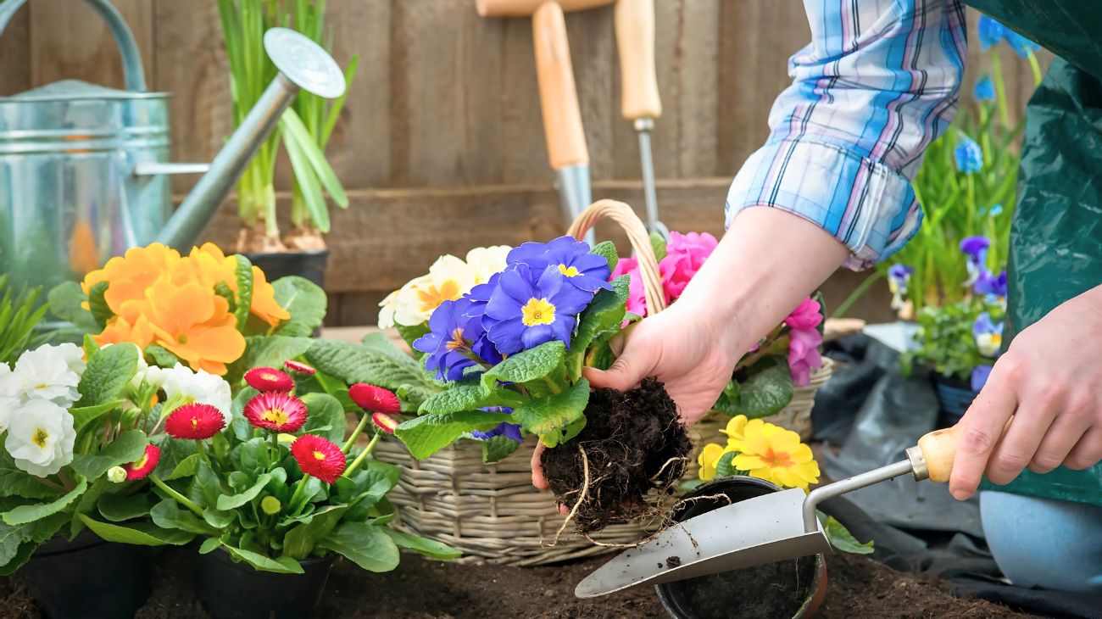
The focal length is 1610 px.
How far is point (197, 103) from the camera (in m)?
1.679
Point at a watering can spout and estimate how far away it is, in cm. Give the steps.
Position in the image: (254, 129)
Opposite edges: (169, 246), (316, 45)
Apparent span = sqrt((316 - 169)^2 + (246 - 45)^2) = 249 px
True span: about 19.3 cm
Depth = focal length * true span / apparent span = 1610 * 19.3 / 249 = 124.8 cm
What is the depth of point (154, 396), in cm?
101.0
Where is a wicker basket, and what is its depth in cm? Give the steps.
Position in the image: (507, 483)
Opposite edges: (461, 549), (646, 232)
Apparent span = sqrt((646 - 461)^2 + (549 - 232)^2) = 367 px
True span: about 25.1 cm
Depth = focal length * true span / apparent span = 1610 * 25.1 / 367 = 110.1 cm
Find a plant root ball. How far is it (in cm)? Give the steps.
Position in the image: (620, 456)
Opposite edges: (572, 509), (671, 398)
Apparent span = sqrt((671 - 572)^2 + (509 - 398)^2) = 149 px
True span: about 8.4 cm
Depth = focal length * true span / apparent span = 1610 * 8.4 / 149 = 90.8 cm
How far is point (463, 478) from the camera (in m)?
1.095
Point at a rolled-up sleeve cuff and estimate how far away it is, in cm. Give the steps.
Position in the image: (832, 196)
Opposite edges: (744, 165), (918, 225)
Apparent span = sqrt((918 - 744)^2 + (225 - 165)^2) = 184 px
True span: about 11.8 cm
Depth = focal length * true span / apparent span = 1610 * 11.8 / 184 = 103.2 cm
